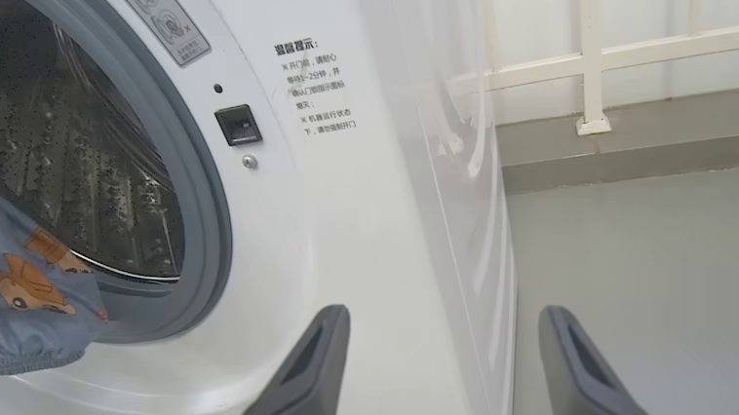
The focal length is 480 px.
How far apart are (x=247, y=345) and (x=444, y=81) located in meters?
0.25

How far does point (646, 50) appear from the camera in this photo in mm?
855

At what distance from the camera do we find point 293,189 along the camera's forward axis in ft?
0.94

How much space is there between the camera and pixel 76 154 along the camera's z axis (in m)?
0.63

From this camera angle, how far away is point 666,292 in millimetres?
636

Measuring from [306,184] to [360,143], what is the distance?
4.1 cm

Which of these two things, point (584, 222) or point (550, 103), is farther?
point (550, 103)

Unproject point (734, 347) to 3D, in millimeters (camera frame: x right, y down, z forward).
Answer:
(451, 172, 527)

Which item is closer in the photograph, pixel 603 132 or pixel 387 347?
pixel 387 347

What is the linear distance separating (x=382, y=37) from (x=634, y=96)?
0.96 metres

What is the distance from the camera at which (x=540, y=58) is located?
3.034 feet

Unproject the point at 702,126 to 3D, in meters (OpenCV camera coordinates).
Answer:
(0.644, -0.161, 0.862)

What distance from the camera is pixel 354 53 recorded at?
22.4 cm

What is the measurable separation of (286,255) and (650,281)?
0.59 meters

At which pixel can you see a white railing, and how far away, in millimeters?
(585,18), 847 millimeters

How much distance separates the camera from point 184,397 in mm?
434

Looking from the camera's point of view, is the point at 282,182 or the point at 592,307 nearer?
the point at 282,182

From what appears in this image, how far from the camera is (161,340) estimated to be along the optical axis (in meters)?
0.41
